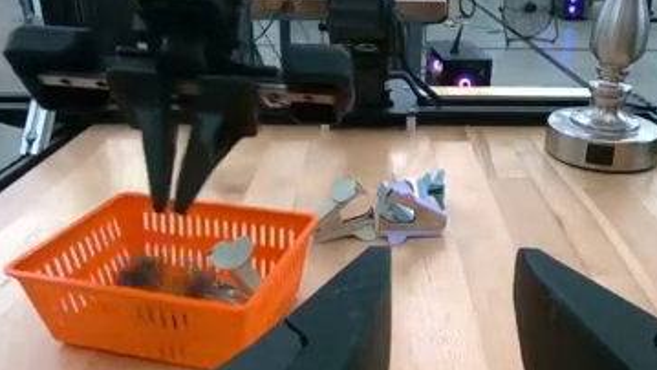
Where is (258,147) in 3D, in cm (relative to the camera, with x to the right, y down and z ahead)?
(-7.6, -4.3, 69.4)

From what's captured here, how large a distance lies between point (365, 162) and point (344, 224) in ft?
0.525

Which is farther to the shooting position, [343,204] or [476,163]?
[476,163]

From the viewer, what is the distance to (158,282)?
42.4 cm

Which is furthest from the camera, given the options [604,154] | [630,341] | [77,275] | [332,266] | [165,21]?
[604,154]

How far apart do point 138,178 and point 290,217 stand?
264 millimetres

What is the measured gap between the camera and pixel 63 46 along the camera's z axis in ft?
1.131

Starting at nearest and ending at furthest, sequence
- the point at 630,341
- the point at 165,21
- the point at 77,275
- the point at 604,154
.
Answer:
the point at 630,341 < the point at 165,21 < the point at 77,275 < the point at 604,154

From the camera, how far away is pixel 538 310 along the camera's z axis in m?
0.087

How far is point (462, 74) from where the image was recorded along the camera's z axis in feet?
9.656

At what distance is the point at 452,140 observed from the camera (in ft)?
2.319

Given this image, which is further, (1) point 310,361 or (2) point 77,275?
(2) point 77,275

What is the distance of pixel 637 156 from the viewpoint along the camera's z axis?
59.4 centimetres

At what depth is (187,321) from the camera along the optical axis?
1.101ft

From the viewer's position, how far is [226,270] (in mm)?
393

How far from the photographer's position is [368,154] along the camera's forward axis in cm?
66.9

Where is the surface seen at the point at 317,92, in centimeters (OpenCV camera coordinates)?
(-0.5, -5.6, 36.5)

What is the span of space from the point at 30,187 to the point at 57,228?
10.2 cm

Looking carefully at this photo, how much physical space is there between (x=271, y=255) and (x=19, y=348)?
0.524 feet

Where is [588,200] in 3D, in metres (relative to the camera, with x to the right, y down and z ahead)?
(0.249, 0.015, 0.544)

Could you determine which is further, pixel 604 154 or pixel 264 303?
pixel 604 154

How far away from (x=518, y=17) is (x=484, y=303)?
4094 mm

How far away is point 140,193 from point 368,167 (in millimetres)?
260
